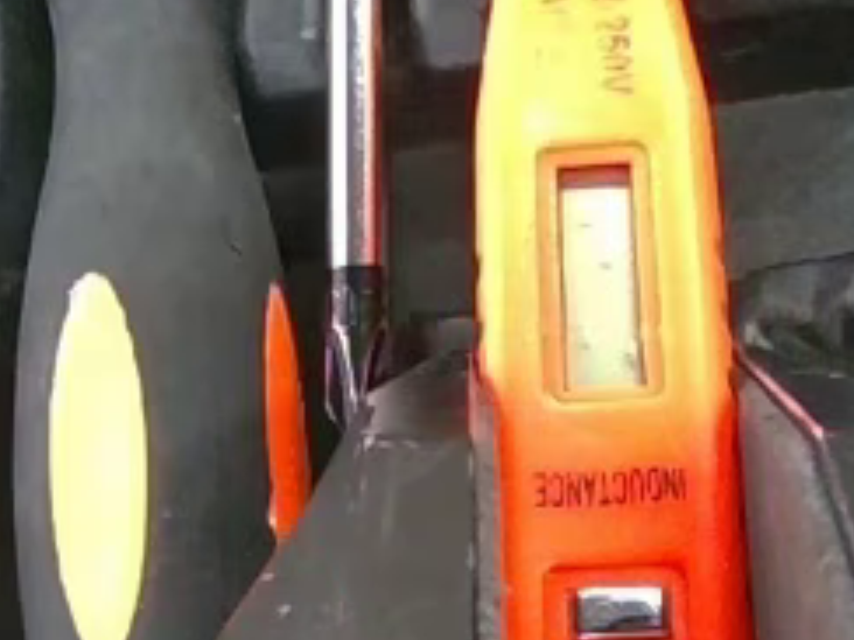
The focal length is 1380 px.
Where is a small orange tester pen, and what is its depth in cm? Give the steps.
Position in the image: (607, 354)
Opposite edges: (481, 317), (722, 306)
Span in the image = sqrt((722 - 481)^2 + (317 - 306)^2) = 241 px
True span: about 1.6 cm
Distance from the camera = focal length * true span / span in the image = 1380 * 1.6 / 241 = 9.2 cm
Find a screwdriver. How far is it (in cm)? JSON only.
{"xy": [155, 417], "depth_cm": 10.7}
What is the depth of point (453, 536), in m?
0.075
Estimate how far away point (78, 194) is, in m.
0.113
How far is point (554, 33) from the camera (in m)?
0.100
